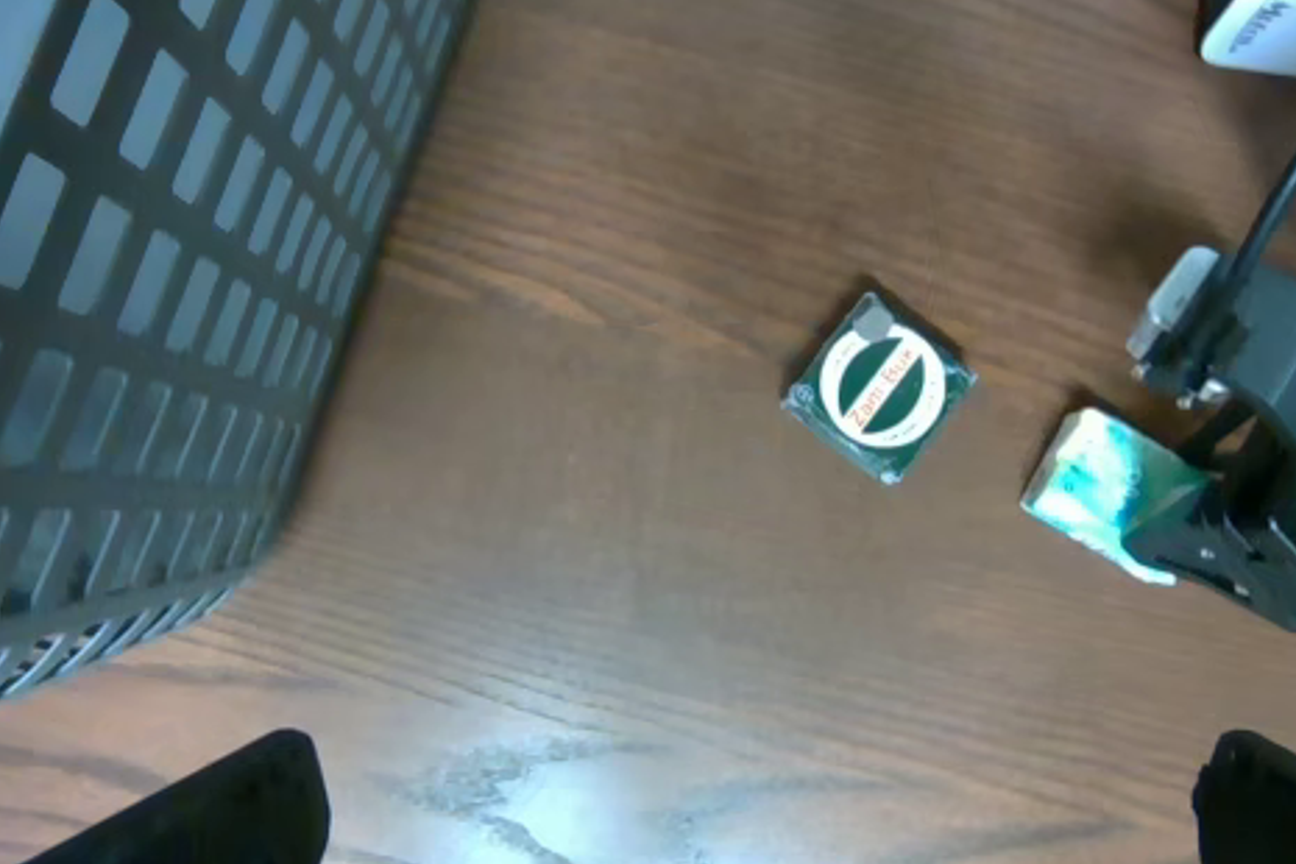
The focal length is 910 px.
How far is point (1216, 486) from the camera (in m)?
0.338
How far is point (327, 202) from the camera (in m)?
0.313
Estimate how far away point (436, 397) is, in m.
0.414
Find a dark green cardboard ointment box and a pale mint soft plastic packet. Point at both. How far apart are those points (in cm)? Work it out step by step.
Dark green cardboard ointment box: pixel (873, 397), depth ≈ 40.4 cm
Pale mint soft plastic packet: pixel (1110, 477), depth ≈ 40.5 cm
Gap in the image plane ≈ 11.2 cm
Depth gap = 40.5 − 40.4 = 0.1 cm
Straight-line distance = √(gap in the image plane² + depth gap²) = √(11.2² + 0.1²) = 11.2 cm
